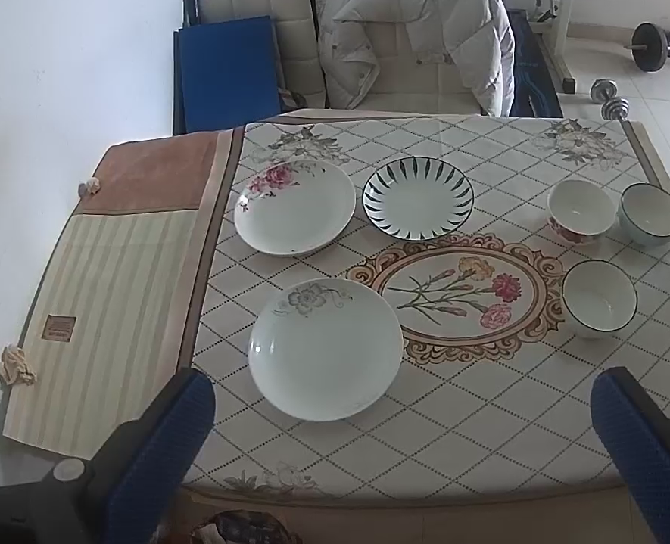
Let me know the depth of the bench near <475, 426>. Use mm.
538 millimeters
Please compare the spot at <201, 23> and the spot at <534, 76> and say which is nearer to the camera.
The spot at <201, 23>
Which is the far one, the spot at <317, 442> or the spot at <233, 150>?
The spot at <233, 150>
The spot at <294, 444> is how far from the bench near <475, 426>? Use mm.
228 millimeters
Where along the depth axis is the spot at <527, 0>, counting from the camera? Use mm.
1965 millimeters
